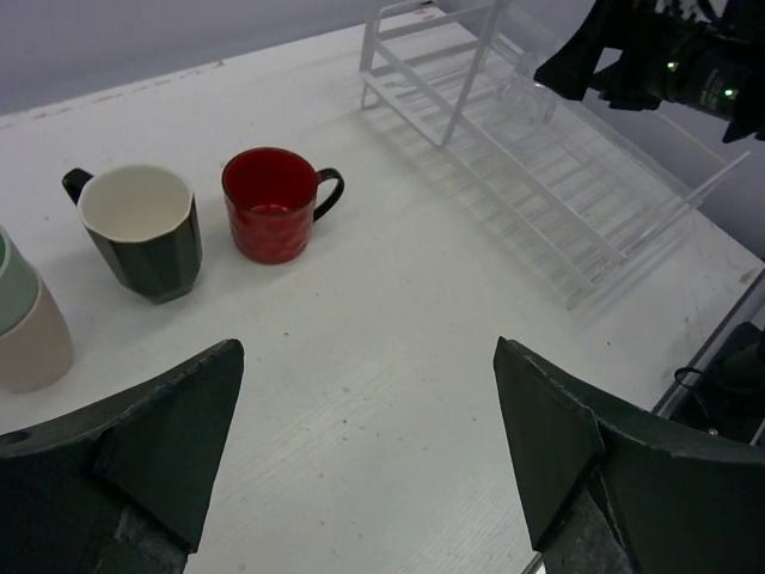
For this image, determine the depth of the red mug at (x=271, y=184). Tell me briefly.
It's 49.2 cm away.
What length does the black mug at (x=136, y=209) have? Tell me briefly.
Best guess, 12.2 cm.
how far apart the black mug at (x=136, y=209) and the red mug at (x=271, y=184)
Tell me briefly.
They're about 15.3 cm apart.
In terms of depth, which comes first from the camera: the rack or the black mug at (x=136, y=209)? Tell me briefly.
The black mug, it seems.
Any idea how wide the black mug at (x=136, y=209) is? Tell me briefly.
Probably around 8.2 cm.
